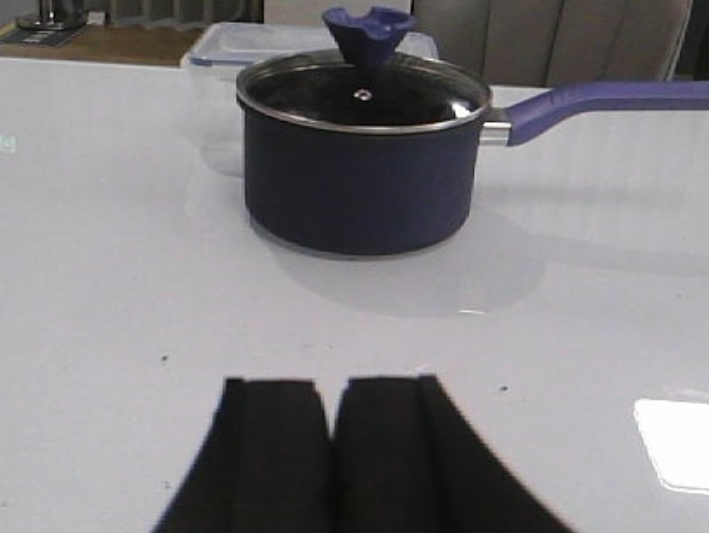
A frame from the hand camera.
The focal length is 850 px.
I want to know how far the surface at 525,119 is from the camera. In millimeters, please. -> 570 millimeters.
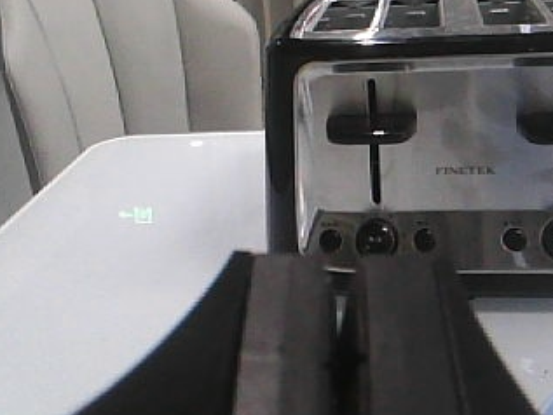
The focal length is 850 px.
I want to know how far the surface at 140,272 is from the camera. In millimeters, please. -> 637 millimeters.
